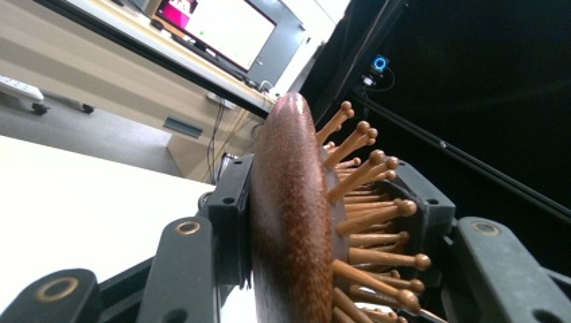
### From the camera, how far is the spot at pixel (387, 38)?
About 153.0 cm.

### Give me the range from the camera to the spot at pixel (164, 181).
About 51.7 cm.

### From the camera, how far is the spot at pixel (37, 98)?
About 154.1 cm.

